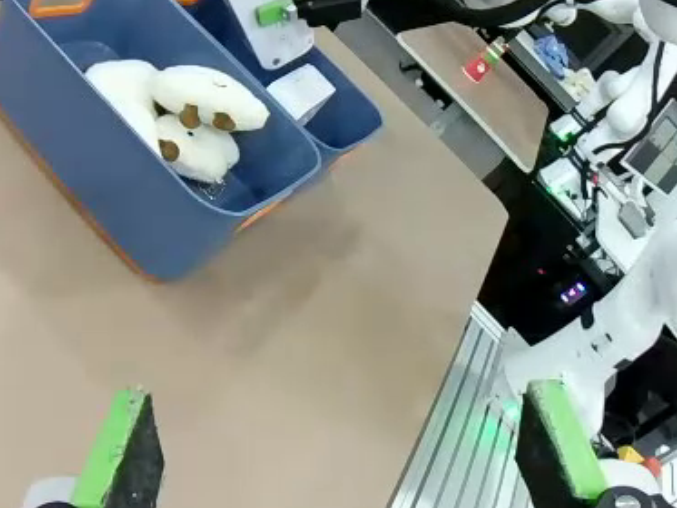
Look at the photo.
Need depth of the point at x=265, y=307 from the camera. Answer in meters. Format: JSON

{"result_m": 0.561}

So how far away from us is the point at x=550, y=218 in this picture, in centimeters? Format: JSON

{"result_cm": 201.8}

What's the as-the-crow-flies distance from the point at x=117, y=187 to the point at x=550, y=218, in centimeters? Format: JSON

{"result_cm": 177.4}

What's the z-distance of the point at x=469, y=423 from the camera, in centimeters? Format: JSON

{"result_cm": 91.1}

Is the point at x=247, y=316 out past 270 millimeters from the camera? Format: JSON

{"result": true}

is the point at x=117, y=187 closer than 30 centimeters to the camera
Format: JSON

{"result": false}

